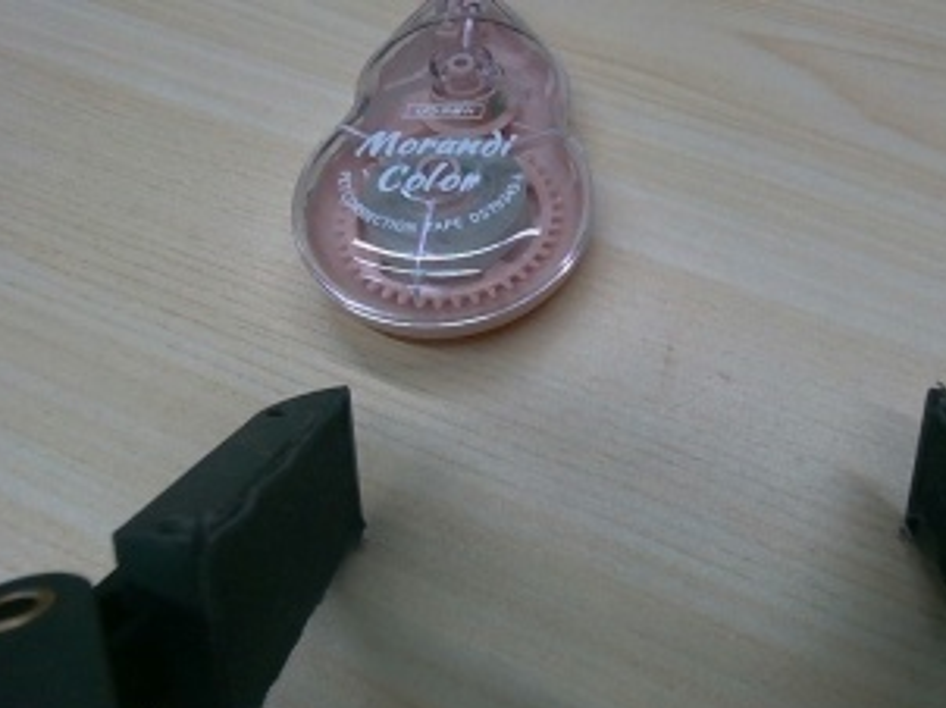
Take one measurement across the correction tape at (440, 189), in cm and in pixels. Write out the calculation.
True size ~ 5.0 cm
Edges: (351, 113), (584, 253)
Apparent size = sqrt((584 - 351)**2 + (253 - 113)**2) = 272 px
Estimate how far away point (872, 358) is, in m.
0.117
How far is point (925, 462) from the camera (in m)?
0.085
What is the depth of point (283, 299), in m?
0.122
